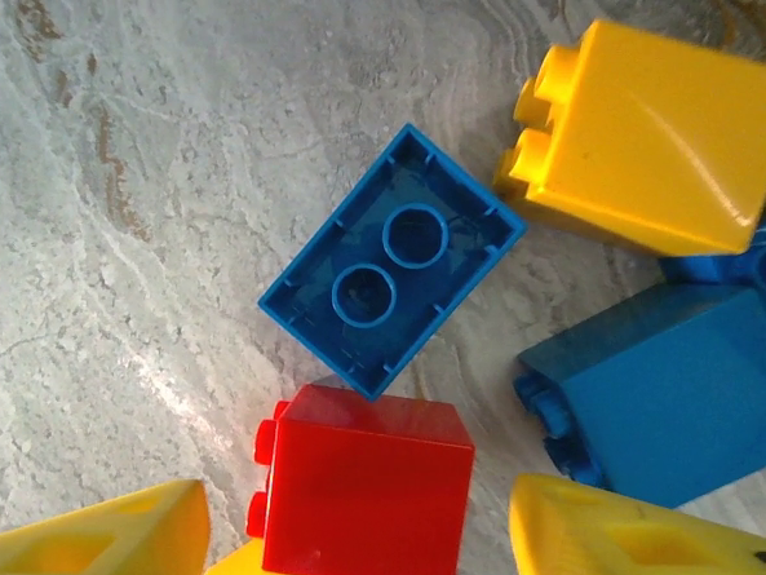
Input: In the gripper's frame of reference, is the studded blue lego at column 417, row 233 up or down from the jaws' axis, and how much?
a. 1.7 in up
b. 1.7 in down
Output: a.
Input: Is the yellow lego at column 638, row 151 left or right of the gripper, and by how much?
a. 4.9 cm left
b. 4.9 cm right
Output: b.
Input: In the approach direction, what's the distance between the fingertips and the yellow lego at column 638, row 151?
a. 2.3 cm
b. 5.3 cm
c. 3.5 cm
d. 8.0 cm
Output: a.
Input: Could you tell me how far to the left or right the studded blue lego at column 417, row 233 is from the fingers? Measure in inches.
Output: 0.5 in right.
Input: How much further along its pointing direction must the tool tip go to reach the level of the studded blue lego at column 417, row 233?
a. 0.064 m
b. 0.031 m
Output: b.
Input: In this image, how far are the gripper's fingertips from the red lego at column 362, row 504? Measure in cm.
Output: 0.4 cm.
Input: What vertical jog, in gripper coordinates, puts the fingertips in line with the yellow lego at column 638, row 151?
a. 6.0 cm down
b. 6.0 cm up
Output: b.
